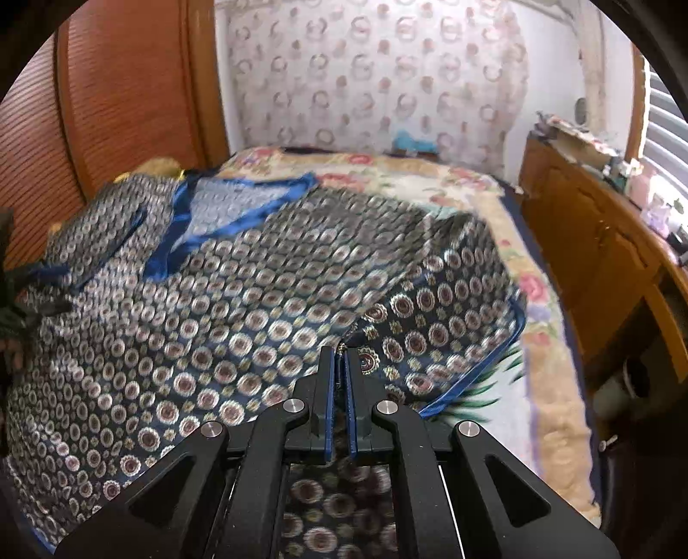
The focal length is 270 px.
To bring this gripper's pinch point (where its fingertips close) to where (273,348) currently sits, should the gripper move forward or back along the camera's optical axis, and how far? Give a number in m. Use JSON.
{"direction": "forward", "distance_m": 0.048}

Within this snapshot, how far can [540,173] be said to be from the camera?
1278mm

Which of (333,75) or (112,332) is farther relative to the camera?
(333,75)

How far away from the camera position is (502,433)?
0.124 meters

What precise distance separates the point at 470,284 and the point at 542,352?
17.39 inches

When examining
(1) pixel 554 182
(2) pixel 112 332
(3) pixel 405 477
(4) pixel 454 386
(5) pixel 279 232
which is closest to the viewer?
(3) pixel 405 477

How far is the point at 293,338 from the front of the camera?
0.182m

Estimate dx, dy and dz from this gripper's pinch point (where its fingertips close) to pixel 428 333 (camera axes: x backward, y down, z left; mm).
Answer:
(-36, -5, -59)

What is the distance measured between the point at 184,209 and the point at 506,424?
43.6cm

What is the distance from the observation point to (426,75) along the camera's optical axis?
1.352m

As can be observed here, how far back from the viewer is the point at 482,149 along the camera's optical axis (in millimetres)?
1569

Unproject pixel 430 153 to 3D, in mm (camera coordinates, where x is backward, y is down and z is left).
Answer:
(-1595, -916, -645)

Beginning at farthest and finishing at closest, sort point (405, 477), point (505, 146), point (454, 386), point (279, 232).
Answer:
point (505, 146)
point (279, 232)
point (454, 386)
point (405, 477)

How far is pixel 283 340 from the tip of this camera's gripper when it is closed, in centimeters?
6.5

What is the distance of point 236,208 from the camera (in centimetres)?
32.6

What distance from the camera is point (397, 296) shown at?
16.5 cm

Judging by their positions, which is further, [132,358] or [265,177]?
[265,177]

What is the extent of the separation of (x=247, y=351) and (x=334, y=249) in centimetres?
12.6

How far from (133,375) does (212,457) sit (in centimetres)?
16.8

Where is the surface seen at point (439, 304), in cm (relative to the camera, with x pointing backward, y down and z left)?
(-17.7, 1.3, -7.2)

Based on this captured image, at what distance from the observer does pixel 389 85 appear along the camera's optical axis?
147.9 centimetres

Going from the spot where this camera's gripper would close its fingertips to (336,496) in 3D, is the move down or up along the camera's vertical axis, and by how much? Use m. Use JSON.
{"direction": "down", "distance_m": 0.073}

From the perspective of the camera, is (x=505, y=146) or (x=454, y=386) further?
(x=505, y=146)

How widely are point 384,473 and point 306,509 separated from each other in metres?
0.046

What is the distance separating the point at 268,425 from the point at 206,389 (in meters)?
0.108

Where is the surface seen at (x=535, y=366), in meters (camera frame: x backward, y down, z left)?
(-0.416, 0.166, -0.409)

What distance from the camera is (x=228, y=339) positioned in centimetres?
17.9
